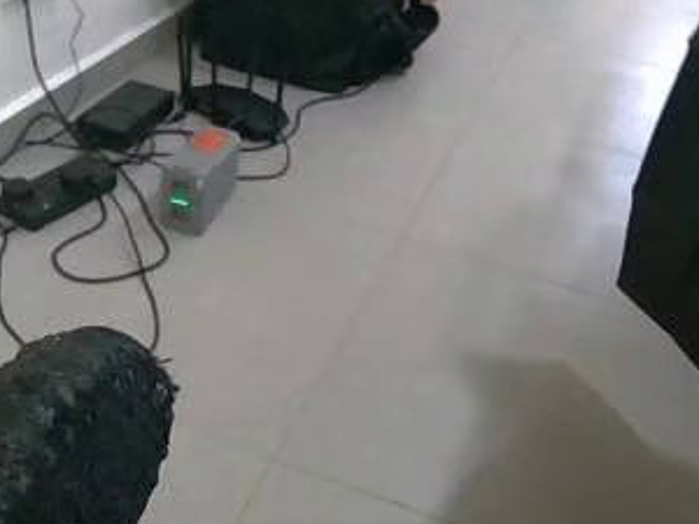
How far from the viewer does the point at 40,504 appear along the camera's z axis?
0.240ft

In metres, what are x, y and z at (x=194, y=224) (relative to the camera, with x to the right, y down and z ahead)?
(-0.223, -0.055, 1.377)

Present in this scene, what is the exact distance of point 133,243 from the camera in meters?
1.353

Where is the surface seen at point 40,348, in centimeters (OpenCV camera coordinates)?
(-2.9, 0.8, 9.1)

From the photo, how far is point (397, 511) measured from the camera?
1.039m

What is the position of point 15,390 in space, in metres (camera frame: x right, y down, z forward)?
(-0.028, 0.011, 0.081)

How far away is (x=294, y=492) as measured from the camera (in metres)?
1.042

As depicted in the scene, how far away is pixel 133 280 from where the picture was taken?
1.287 metres

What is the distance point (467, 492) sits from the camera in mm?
1073

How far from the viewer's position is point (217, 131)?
1.449 meters

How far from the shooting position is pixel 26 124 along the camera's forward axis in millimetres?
1501

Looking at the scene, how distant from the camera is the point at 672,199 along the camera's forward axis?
0.926 meters
